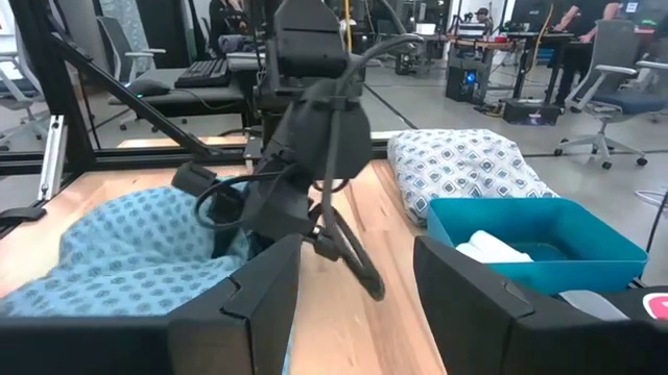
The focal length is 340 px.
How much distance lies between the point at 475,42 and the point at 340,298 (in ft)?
16.52

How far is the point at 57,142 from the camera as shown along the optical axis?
0.57 metres

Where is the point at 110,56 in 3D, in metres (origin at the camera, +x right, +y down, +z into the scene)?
(-2.294, -1.386, 3.501)

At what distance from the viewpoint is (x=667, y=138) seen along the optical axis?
3352 millimetres

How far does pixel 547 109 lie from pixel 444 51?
2.42 metres

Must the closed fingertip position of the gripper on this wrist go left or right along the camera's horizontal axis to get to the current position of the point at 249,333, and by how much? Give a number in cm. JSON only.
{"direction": "left", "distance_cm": 2.5}

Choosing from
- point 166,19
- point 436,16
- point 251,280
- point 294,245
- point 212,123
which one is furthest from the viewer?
point 436,16

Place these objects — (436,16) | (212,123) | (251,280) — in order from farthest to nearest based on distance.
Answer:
(436,16), (212,123), (251,280)

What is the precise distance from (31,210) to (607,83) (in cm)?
355.4

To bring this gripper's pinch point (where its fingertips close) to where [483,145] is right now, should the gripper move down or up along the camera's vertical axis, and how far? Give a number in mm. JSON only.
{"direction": "up", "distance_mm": 89}

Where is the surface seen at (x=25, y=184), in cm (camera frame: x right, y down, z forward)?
(-52.6, -0.9, 58.1)

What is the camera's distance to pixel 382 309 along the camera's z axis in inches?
13.41

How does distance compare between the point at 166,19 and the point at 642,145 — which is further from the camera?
the point at 166,19

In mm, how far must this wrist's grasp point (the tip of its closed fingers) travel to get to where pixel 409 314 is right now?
259

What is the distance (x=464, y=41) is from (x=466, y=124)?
160.1cm

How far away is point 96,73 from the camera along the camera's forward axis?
56.3cm

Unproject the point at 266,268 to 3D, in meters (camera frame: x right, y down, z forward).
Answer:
(-0.015, 0.019, 0.081)

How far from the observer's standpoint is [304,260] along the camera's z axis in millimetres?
408

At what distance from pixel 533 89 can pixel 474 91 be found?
72.1 cm

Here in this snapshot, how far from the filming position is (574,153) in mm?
3111

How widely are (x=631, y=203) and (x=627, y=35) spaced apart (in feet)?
4.61

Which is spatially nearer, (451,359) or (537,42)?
(451,359)

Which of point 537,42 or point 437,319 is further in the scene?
point 537,42

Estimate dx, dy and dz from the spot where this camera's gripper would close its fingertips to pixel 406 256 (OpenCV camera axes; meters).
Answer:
(0.082, 0.064, 0.308)

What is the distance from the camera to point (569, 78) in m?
3.65

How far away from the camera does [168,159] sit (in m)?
0.64

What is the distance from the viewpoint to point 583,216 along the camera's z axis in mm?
394
